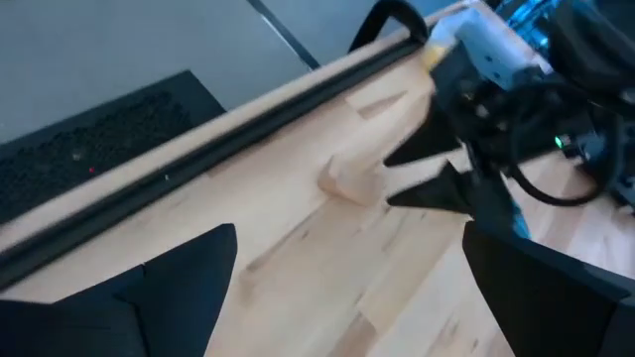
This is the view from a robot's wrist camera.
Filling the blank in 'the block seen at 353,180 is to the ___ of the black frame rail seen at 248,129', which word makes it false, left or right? left
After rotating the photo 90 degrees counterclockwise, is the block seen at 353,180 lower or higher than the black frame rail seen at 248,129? higher
